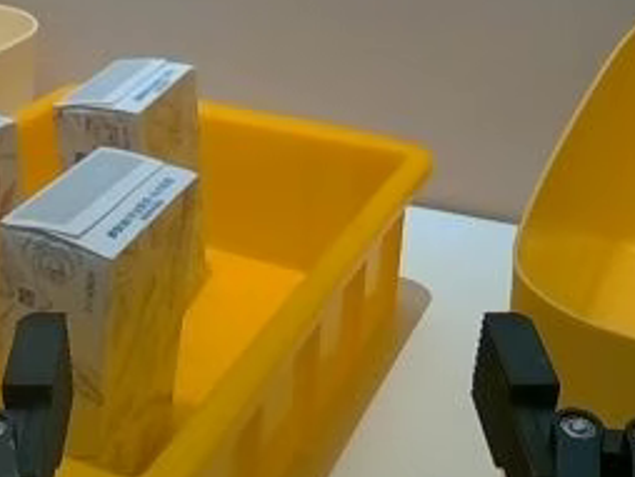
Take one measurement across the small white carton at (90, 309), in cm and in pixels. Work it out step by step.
True size ≈ 8.8 cm
Edges: (68, 444), (116, 151)
Apparent size = √((116 − 68)² + (444 − 151)²) = 297 px
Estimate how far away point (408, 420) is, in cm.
35.9
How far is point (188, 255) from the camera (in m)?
0.32
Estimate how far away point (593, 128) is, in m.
0.37
